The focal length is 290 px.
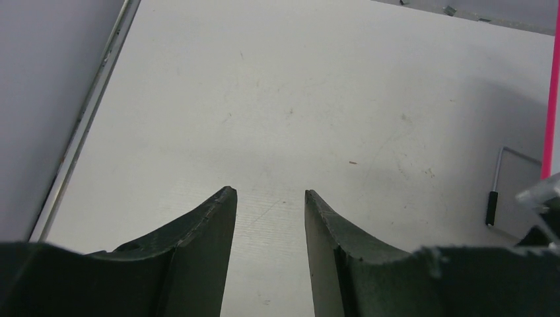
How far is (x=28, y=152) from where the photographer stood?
368mm

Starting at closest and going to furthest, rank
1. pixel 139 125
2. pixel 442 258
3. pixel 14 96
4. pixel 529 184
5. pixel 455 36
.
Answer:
pixel 442 258 < pixel 14 96 < pixel 139 125 < pixel 529 184 < pixel 455 36

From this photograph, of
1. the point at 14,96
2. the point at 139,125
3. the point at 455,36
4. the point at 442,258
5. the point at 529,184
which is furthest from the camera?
the point at 455,36

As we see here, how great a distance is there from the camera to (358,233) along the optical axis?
89 millimetres

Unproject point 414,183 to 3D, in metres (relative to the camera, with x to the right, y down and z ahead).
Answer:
(0.209, 0.033, 0.438)

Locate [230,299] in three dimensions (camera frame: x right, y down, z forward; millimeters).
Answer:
(-60, 172, 356)

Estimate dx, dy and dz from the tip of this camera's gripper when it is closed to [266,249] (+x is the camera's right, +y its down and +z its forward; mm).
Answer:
(-11, 100, 232)

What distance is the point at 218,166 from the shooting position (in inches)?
16.29

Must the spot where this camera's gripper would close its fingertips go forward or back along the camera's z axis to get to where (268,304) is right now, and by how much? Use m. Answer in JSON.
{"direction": "forward", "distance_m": 0.209}

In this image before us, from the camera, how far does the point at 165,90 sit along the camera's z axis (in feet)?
1.465

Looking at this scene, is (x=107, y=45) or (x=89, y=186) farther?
(x=107, y=45)

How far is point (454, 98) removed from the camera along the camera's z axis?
50.3cm

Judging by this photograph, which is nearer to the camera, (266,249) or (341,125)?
(266,249)

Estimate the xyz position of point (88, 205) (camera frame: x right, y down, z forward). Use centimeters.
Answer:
(-25.2, 5.7, 37.6)

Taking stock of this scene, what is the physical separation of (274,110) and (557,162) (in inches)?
13.51

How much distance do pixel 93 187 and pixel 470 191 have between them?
21.86 inches

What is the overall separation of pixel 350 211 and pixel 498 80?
400 mm

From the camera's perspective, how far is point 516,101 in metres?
0.517

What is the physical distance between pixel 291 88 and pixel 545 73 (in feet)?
1.655

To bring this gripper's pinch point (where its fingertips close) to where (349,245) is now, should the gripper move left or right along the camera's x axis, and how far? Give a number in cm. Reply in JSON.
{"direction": "right", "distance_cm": 2.4}

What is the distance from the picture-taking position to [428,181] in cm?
44.1

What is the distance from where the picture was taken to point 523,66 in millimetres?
550

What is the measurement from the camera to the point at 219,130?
434mm

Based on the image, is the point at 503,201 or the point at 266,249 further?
the point at 503,201

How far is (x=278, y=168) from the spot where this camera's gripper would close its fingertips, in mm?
273

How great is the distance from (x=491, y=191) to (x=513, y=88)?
0.735 feet

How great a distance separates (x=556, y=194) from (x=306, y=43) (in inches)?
16.84
